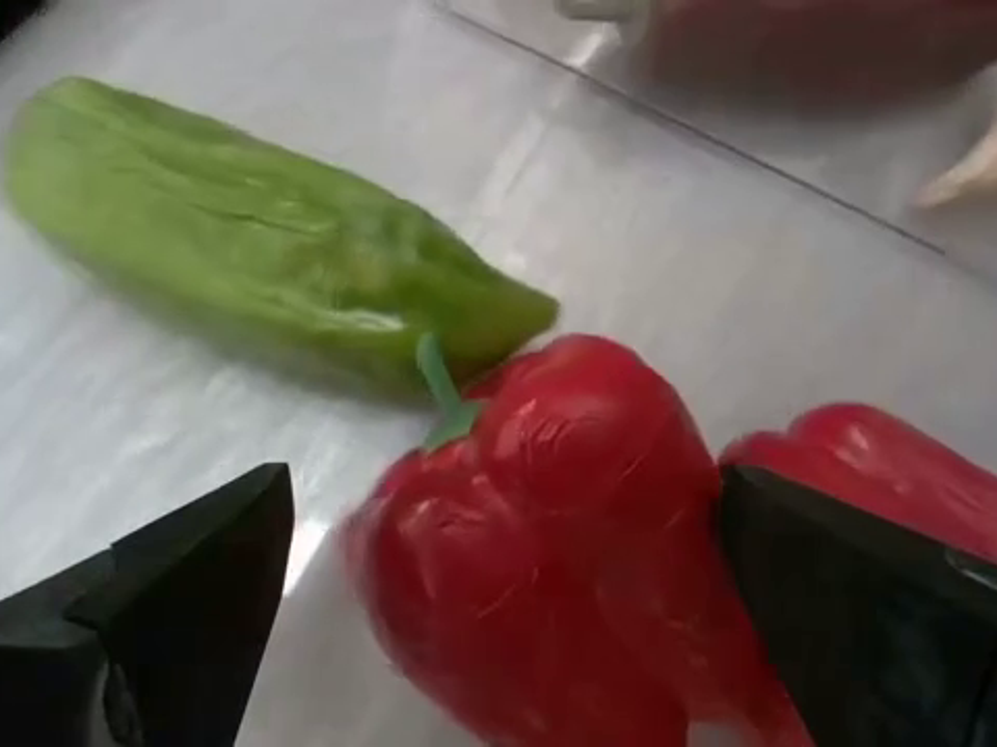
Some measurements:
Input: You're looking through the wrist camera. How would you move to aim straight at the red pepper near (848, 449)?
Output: 2.5 inches to the right, then 0.1 inches up.
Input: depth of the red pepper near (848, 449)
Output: 4.9 inches.
